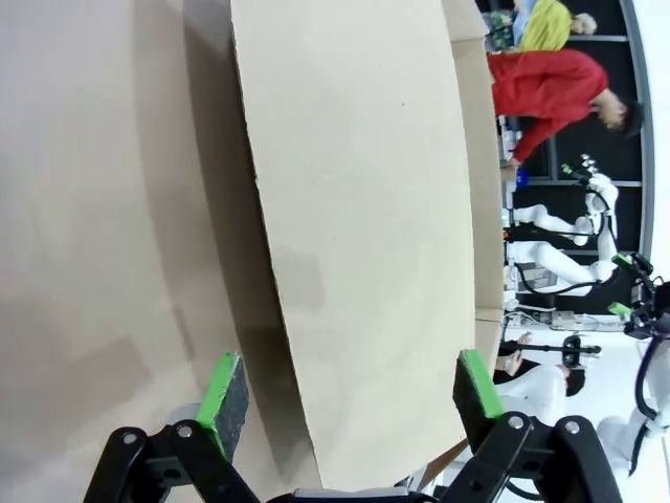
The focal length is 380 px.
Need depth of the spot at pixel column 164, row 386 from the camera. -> 6 inches.
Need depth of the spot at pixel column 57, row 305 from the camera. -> 4 inches.
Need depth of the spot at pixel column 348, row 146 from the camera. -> 6 inches.
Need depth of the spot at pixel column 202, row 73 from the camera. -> 6 inches.
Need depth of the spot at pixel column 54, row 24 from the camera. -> 4 inches.
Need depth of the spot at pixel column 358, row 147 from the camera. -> 7 inches.
